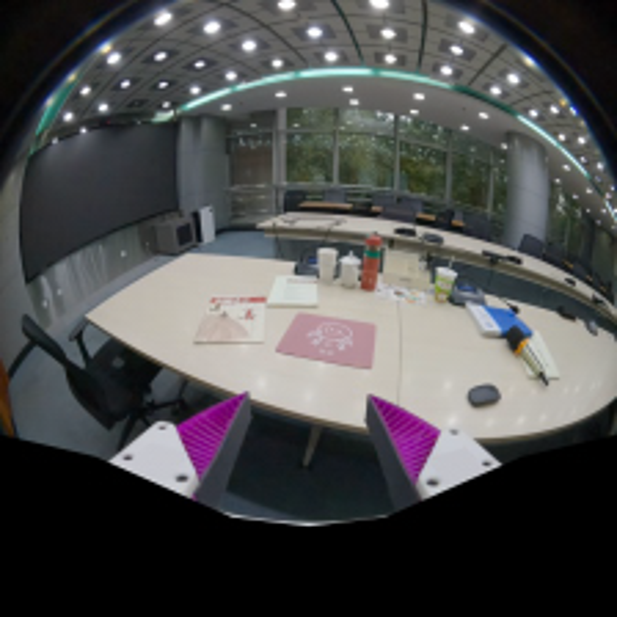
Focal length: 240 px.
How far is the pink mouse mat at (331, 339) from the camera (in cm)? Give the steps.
True span ≈ 25.7 cm
Endpoints: (287, 332), (374, 347)
Span in the image = √((374 − 287)² + (347 − 332)²) = 88 px
Distance = focal length × true span / span in the image = 240 × 25.7 / 88 = 70.1 cm
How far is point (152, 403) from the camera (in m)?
1.094
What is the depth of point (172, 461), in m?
0.069
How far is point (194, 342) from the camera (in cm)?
66.0
